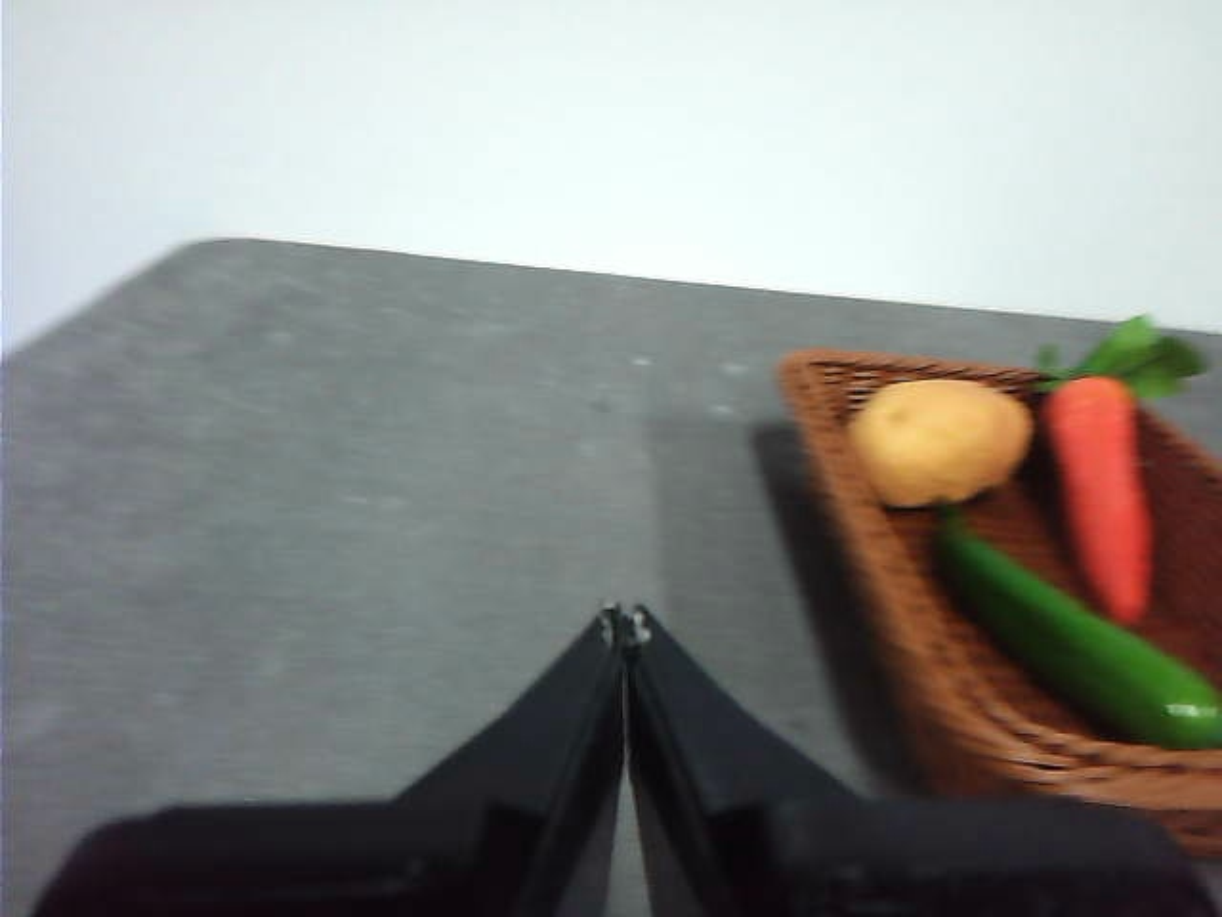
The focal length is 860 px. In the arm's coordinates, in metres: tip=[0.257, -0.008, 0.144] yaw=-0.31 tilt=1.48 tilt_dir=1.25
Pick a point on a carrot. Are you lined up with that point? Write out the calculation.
Carrot: pixel (1108, 491)
Going straight down, the gripper lands: below the picture
Offset right in the picture ≈ 0.228 m
Offset up in the picture ≈ 0.240 m
Picture right, in the arm's axes = (cos(yaw), sin(yaw)) = (cos(-0.31), sin(-0.31)) = (0.952, -0.305)
Picture up, in the arm's axes = (-sin(yaw), cos(yaw)) = (0.305, 0.952)
Move = offset right × picture right + offset up × picture up = 0.228 × (0.952, -0.305) + 0.240 × (0.305, 0.952) = (0.290, 0.159) m
New position = tip + move = (0.257, -0.008) + (0.290, 0.159) = (0.547, 0.151) m
Distance to move = √(0.290² + 0.159²) = 0.331 m
Lined up (within 0.02 m)? 0.331 ≥ 0.02, so no
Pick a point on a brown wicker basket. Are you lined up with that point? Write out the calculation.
Brown wicker basket: pixel (898, 572)
Going straight down, the gripper lands: below the picture
Offset right in the picture ≈ 0.099 m
Offset up in the picture ≈ 0.136 m
Picture right, in the arm's axes = (cos(yaw), sin(yaw)) = (cos(-0.31), sin(-0.31)) = (0.952, -0.305)
Picture up, in the arm's axes = (-sin(yaw), cos(yaw)) = (0.305, 0.952)
Move = offset right × picture right + offset up × picture up = 0.099 × (0.952, -0.305) + 0.136 × (0.305, 0.952) = (0.136, 0.099) m
New position = tip + move = (0.257, -0.008) + (0.136, 0.099) = (0.393, 0.091) m
Distance to move = √(0.136² + 0.099²) = 0.168 m
Lined up (within 0.02 m)? 0.168 ≥ 0.02, so no
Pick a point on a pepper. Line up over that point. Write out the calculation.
Pepper: pixel (1068, 639)
Going straight down, the gripper lands: below the picture
Offset right in the picture ≈ 0.171 m
Offset up in the picture ≈ 0.146 m
Picture right, in the arm's axes = (cos(yaw), sin(yaw)) = (cos(-0.31), sin(-0.31)) = (0.952, -0.305)
Picture up, in the arm's axes = (-sin(yaw), cos(yaw)) = (0.305, 0.952)
Move = offset right × picture right + offset up × picture up = 0.171 × (0.952, -0.305) + 0.146 × (0.305, 0.952) = (0.207, 0.087) m
New position = tip + move = (0.257, -0.008) + (0.207, 0.087) = (0.464, 0.079) m
Distance to move = √(0.207² + 0.087²) = 0.225 m
Lined up before moving (within 0.02 m)? 0.225 ≥ 0.02, so no
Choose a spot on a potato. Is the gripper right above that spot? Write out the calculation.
Potato: pixel (942, 440)
Going straight down, the gripper lands: below the picture
Offset right in the picture ≈ 0.154 m
Offset up in the picture ≈ 0.256 m
Picture right, in the arm's axes = (cos(yaw), sin(yaw)) = (cos(-0.31), sin(-0.31)) = (0.952, -0.305)
Picture up, in the arm's axes = (-sin(yaw), cos(yaw)) = (0.305, 0.952)
Move = offset right × picture right + offset up × picture up = 0.154 × (0.952, -0.305) + 0.256 × (0.305, 0.952) = (0.225, 0.197) m
New position = tip + move = (0.257, -0.008) + (0.225, 0.197) = (0.482, 0.189) m
Distance to move = √(0.225² + 0.197²) = 0.299 m
Lined up (within 0.02 m)? 0.299 ≥ 0.02, so no
